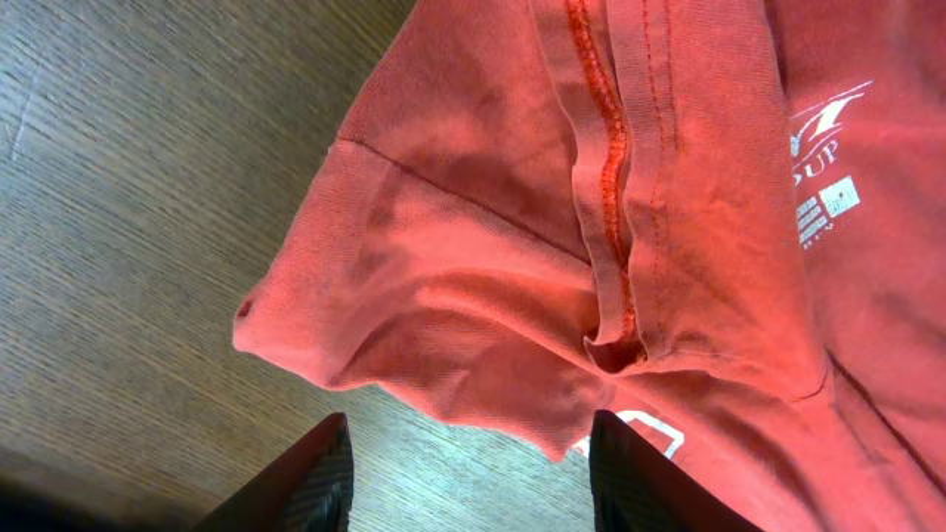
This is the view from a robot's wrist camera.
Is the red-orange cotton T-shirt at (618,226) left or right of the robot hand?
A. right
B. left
A
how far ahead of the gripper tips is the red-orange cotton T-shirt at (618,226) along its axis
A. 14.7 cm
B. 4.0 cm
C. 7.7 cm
C
